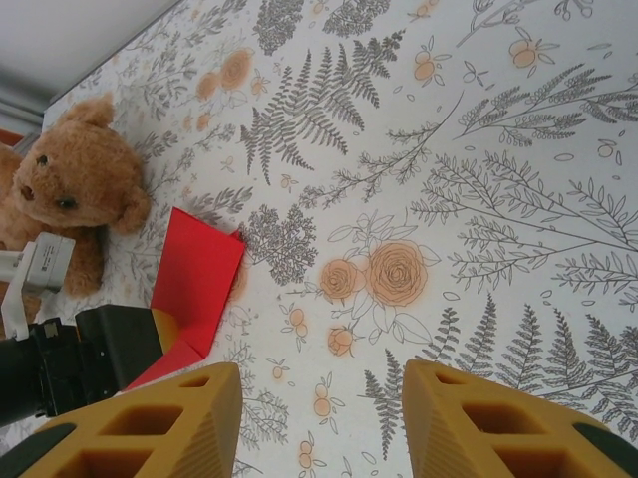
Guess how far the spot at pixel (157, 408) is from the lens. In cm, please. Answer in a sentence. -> In camera coordinates, the spot at pixel (157, 408) has a depth of 7.2 cm.
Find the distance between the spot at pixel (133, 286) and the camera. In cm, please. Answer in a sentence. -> Seen from the camera, the spot at pixel (133, 286) lies at a depth of 41.0 cm.
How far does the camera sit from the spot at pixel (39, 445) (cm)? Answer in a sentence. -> The spot at pixel (39, 445) appears at a camera distance of 5.9 cm.
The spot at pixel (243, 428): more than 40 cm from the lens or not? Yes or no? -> No
